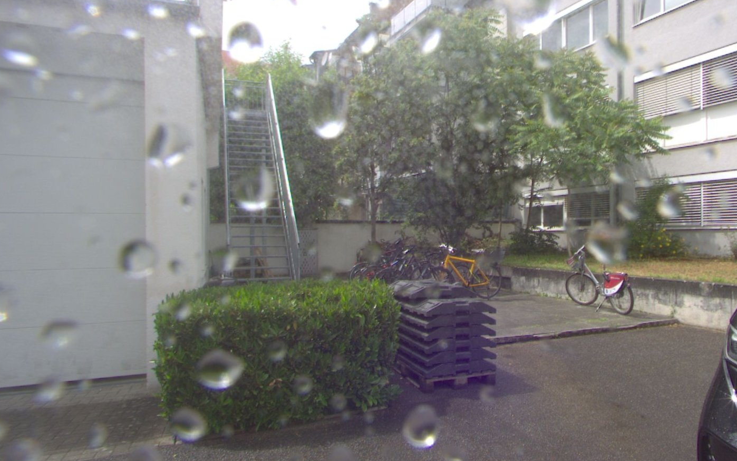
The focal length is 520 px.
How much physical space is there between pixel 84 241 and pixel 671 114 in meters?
14.3

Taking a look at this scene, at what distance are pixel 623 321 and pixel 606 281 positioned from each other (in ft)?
2.94

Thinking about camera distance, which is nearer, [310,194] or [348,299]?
[348,299]

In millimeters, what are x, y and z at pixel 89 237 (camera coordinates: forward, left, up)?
(6309, 3173, -81)

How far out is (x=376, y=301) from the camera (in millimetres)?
4571

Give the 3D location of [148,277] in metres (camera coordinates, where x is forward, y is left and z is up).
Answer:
(6.11, 2.44, -0.50)

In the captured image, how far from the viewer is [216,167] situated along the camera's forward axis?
11710 mm

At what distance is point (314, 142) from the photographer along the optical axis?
684 inches

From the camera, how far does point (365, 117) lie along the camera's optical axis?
12495mm

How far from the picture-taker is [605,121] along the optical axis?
12.1m

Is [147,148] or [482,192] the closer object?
[147,148]

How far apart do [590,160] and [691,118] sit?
167 inches

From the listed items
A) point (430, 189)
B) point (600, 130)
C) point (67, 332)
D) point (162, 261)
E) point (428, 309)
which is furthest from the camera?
point (430, 189)

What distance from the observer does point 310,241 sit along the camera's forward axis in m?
17.0

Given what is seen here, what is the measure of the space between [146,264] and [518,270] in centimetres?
808

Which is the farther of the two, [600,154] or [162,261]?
[600,154]

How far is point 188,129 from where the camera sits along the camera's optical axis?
594 centimetres

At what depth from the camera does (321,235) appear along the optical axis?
58.5 ft

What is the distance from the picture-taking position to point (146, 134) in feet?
21.3

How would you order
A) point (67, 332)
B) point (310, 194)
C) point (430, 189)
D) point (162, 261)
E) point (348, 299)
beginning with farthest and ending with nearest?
point (310, 194), point (430, 189), point (67, 332), point (162, 261), point (348, 299)

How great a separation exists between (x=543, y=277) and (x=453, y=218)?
4.66 meters

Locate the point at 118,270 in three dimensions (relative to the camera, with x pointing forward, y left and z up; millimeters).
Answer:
(6404, 2897, -452)

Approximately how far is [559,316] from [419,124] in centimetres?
640
